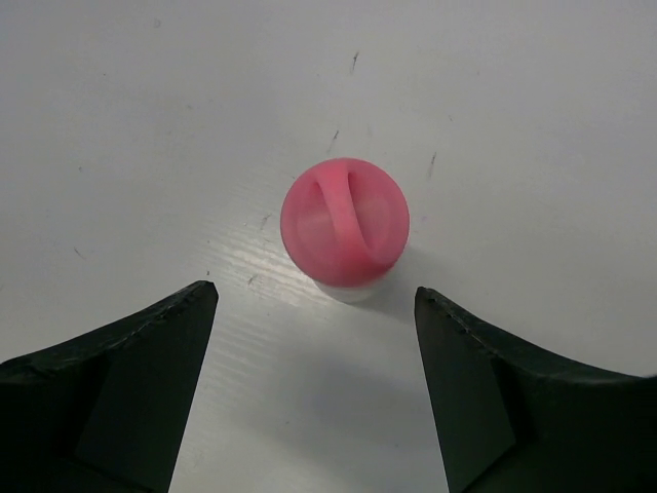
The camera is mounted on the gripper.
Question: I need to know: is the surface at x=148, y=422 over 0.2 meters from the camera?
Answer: no

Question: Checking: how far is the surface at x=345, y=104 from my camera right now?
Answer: Around 26.4 centimeters.

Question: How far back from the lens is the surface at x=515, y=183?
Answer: The camera is 24.9 centimeters from the surface at x=515, y=183.

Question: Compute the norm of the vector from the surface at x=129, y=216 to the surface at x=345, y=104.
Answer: Somewhere around 15.9 centimeters.

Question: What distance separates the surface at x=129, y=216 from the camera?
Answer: About 26.1 centimeters.

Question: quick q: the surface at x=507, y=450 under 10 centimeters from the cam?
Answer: yes

